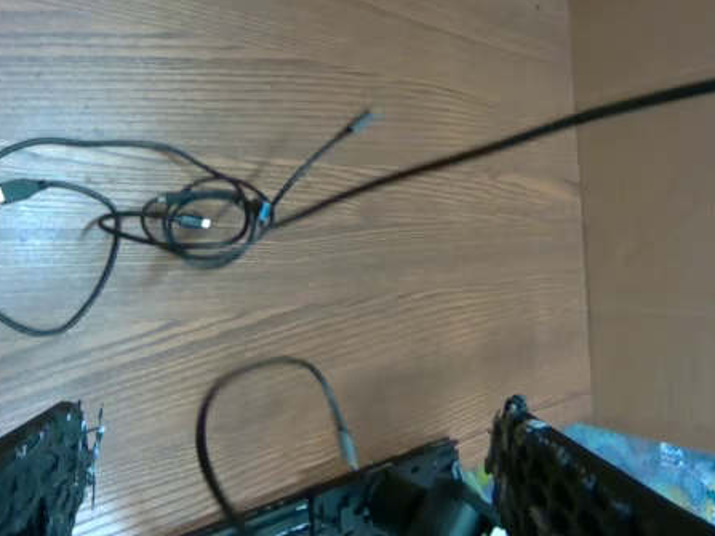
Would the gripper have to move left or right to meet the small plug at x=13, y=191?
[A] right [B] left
[B] left
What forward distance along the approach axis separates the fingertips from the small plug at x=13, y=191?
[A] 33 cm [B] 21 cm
[A] 33 cm
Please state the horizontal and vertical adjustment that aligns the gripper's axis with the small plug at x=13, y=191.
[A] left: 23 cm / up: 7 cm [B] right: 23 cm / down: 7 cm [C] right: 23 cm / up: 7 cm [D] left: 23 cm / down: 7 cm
[D] left: 23 cm / down: 7 cm
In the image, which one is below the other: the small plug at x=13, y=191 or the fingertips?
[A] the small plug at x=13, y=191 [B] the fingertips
[B] the fingertips
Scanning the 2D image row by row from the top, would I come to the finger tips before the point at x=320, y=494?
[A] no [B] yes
[B] yes
